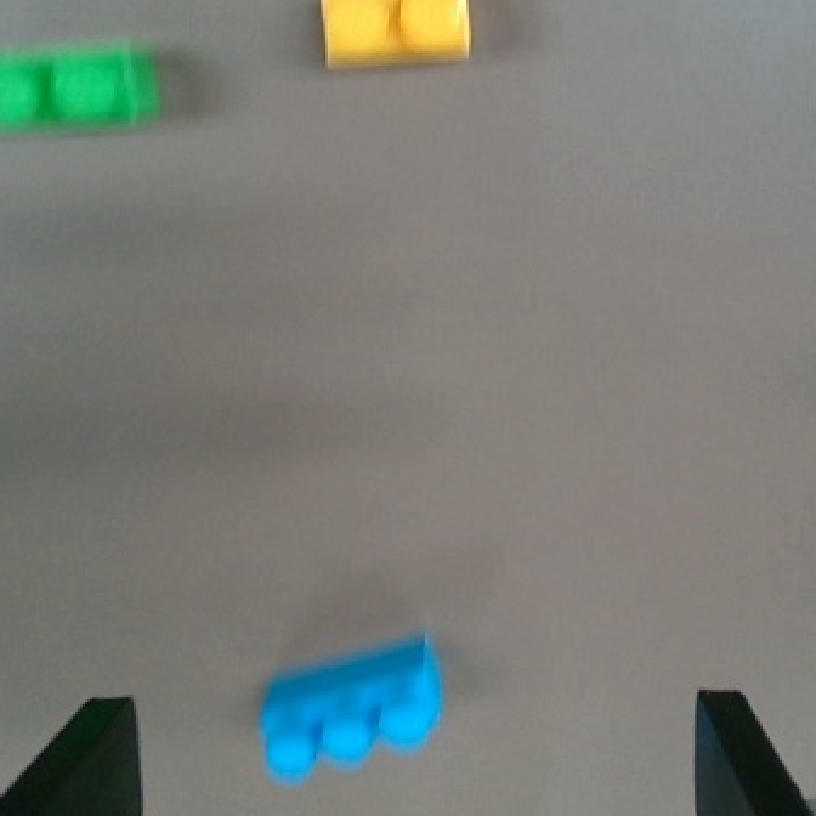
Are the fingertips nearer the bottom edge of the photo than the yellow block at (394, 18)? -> yes
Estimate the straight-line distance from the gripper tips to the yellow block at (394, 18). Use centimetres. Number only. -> 31.6
